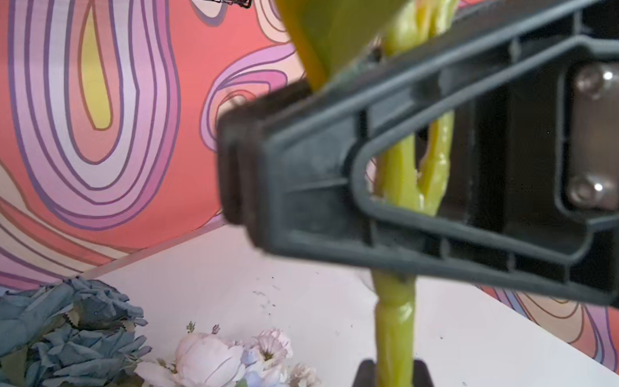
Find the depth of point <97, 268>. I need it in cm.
61.7 centimeters
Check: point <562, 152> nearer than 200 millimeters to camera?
Yep
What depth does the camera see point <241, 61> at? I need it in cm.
65.3 centimeters
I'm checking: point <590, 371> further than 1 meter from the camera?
Nope
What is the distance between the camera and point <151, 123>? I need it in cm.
59.3 centimeters
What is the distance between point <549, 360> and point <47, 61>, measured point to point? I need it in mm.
755 millimeters
